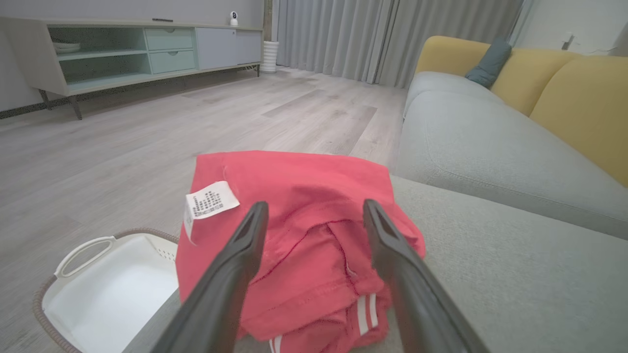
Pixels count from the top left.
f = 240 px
At what distance from the camera does the spot at pixel (309,326) appear?
Looking through the camera, the spot at pixel (309,326) is about 0.15 metres away.
Which one's further back, the spot at pixel (519,275) or the low cabinet at (132,49)?
As for the spot at pixel (519,275) and the low cabinet at (132,49), the farther away is the low cabinet at (132,49).
What's the depth of the spot at pixel (413,301) in this frame?
The spot at pixel (413,301) appears at a camera distance of 0.06 metres.
From where this photo was taken, how far away is the spot at pixel (353,116)?
The spot at pixel (353,116) lies at roughly 1.97 metres from the camera.
For this image, determine the depth of the spot at pixel (129,35).
Seen from the camera, the spot at pixel (129,35) lies at a depth of 1.54 metres.
